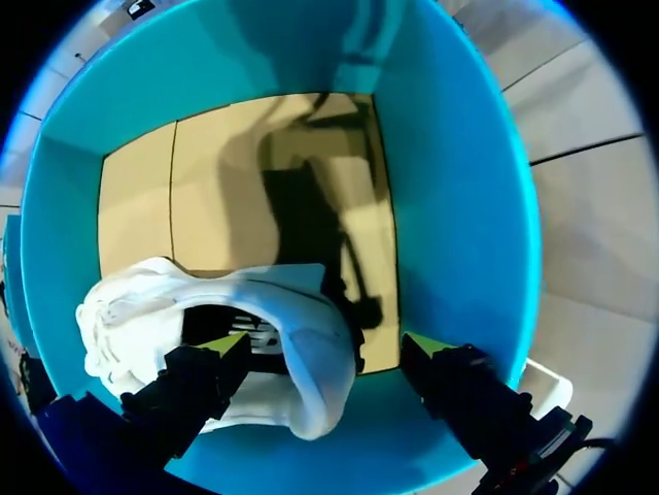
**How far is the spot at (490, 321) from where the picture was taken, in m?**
about 0.076 metres

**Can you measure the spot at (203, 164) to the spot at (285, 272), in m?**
about 0.133 metres

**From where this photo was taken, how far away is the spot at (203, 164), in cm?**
about 17.3 centimetres

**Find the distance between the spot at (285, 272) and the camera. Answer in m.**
about 0.167 metres

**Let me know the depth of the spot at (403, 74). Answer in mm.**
about 112 millimetres

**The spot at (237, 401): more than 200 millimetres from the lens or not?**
no

